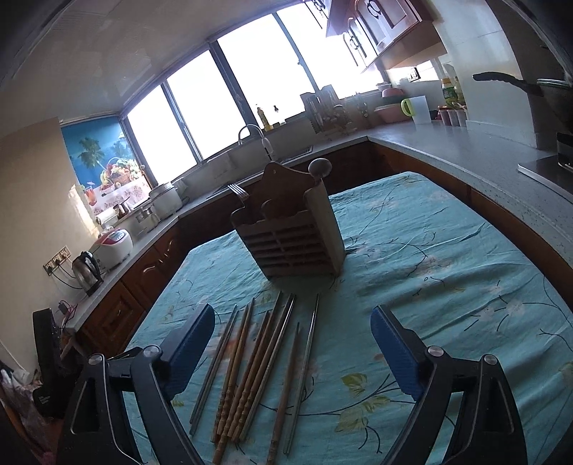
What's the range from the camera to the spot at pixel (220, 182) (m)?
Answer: 1.90 m.
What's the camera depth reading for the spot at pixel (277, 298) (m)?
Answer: 0.35 m.
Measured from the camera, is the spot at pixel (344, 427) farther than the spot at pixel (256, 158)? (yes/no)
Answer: No.
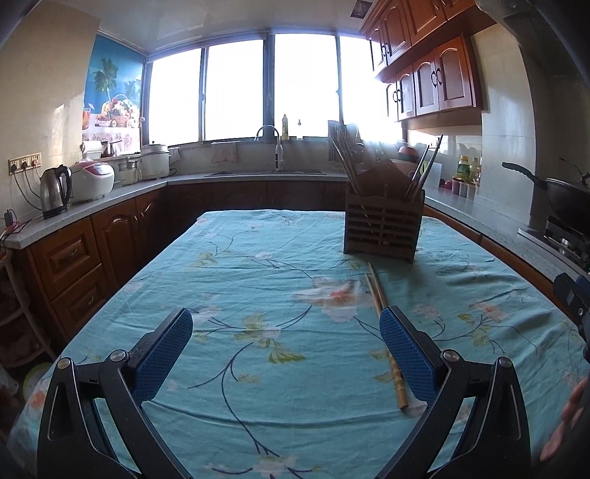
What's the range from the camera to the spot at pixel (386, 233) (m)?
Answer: 0.40 m.
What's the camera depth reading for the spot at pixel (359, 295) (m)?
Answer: 0.30 m.
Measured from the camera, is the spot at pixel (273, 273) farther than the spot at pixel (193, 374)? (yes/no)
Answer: Yes.
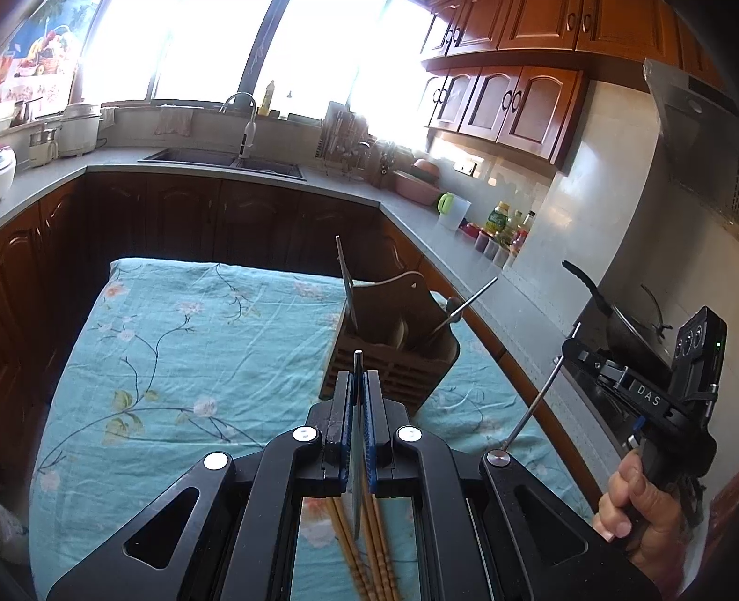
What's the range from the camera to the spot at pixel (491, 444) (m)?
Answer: 0.39 m.
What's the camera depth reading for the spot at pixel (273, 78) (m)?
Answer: 1.32 m.
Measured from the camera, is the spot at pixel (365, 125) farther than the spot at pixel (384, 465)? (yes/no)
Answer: Yes.
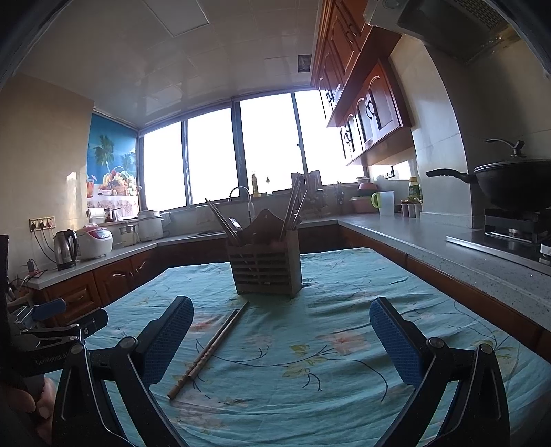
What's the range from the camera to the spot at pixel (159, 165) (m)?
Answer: 2.19 m.
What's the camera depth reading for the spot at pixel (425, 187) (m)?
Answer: 0.78 m.
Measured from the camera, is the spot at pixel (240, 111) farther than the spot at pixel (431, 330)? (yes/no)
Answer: Yes.
